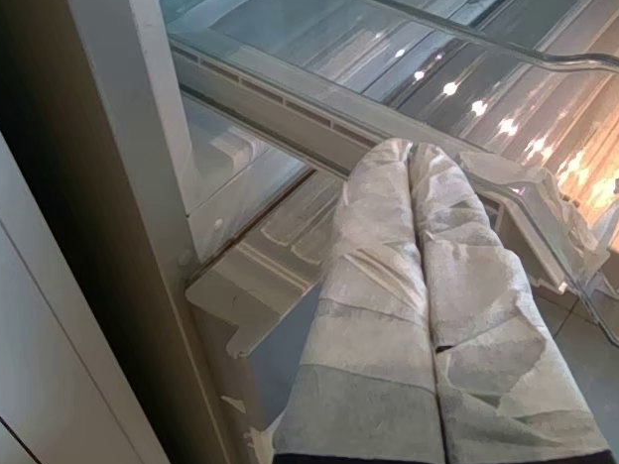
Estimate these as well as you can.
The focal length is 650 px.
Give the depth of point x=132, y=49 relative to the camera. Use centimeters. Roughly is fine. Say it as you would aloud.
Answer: Twenty-eight centimetres
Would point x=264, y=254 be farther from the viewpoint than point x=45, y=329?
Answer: Yes
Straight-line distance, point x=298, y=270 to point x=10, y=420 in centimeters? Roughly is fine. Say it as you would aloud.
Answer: Eighteen centimetres
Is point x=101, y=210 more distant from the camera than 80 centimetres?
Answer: No
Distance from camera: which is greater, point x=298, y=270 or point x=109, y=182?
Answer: Point x=298, y=270
